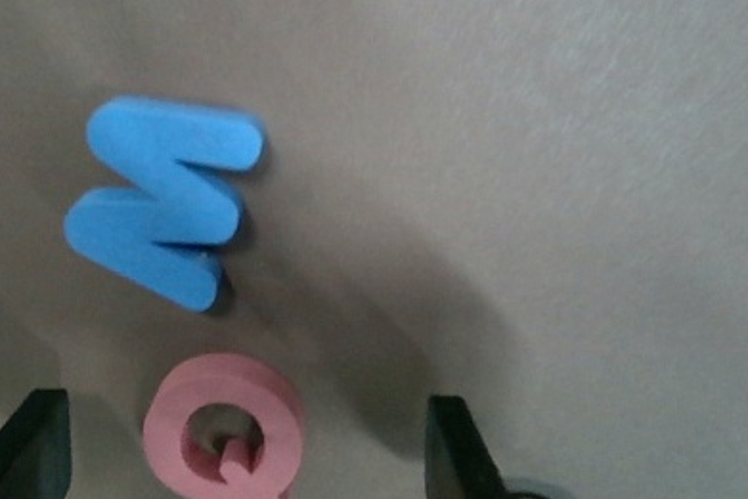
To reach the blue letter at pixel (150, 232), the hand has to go left.
